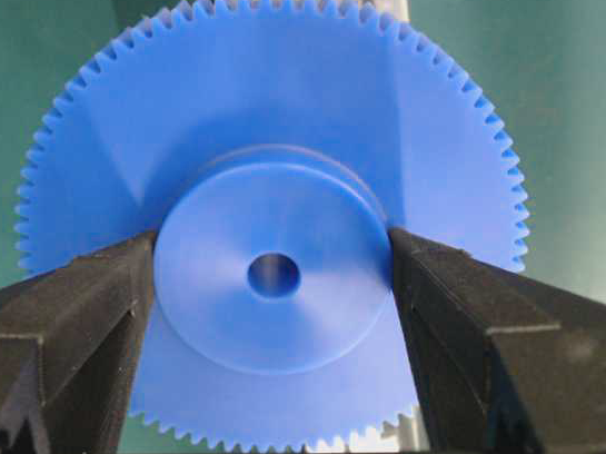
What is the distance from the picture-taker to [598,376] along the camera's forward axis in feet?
0.295

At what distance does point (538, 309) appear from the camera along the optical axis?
0.108 meters

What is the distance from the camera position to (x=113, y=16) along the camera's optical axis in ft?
0.871

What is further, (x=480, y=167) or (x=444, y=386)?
(x=480, y=167)

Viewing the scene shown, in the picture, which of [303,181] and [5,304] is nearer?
[5,304]

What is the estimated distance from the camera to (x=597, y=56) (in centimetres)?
26.4

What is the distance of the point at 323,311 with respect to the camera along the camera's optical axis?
0.164 meters

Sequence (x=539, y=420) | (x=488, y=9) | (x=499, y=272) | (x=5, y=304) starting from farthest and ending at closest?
(x=488, y=9) > (x=499, y=272) > (x=5, y=304) > (x=539, y=420)

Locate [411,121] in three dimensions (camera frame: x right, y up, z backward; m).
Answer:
(0.025, 0.024, -0.164)

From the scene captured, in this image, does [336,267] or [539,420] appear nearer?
[539,420]

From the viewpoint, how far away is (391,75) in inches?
6.26

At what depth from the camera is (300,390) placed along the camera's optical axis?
0.182 meters

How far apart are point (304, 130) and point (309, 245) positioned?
0.090 feet

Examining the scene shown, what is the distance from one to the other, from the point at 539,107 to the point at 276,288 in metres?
0.157

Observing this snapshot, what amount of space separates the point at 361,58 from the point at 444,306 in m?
0.064

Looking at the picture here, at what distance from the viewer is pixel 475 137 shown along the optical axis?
0.165 m

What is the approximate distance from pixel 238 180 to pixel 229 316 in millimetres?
34

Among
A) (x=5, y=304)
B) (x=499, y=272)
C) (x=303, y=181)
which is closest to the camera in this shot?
(x=5, y=304)

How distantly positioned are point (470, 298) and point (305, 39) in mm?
73

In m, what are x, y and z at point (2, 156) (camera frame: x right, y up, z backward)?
(-0.124, 0.029, -0.289)

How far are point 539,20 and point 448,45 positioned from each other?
0.111 feet

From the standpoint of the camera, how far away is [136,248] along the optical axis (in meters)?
0.149

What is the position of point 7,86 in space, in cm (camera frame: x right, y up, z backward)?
(-11.8, 5.6, -27.8)
